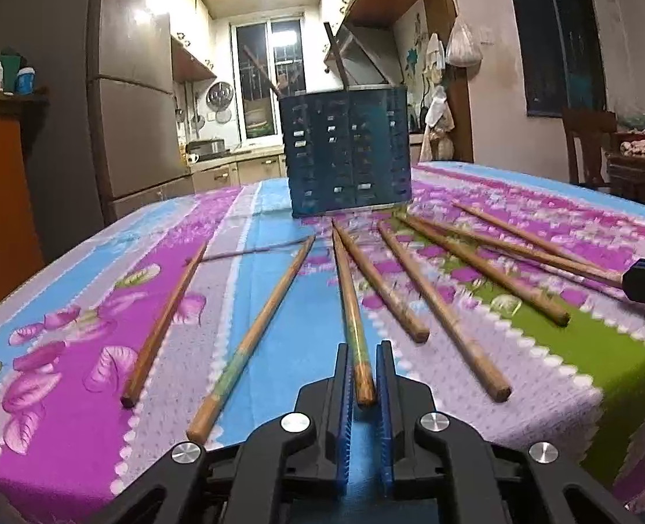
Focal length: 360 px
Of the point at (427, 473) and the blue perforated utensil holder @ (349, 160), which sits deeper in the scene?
the blue perforated utensil holder @ (349, 160)
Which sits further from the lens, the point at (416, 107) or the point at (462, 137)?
the point at (416, 107)
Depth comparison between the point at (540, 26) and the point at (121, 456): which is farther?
the point at (540, 26)
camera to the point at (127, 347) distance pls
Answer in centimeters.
17.7 cm
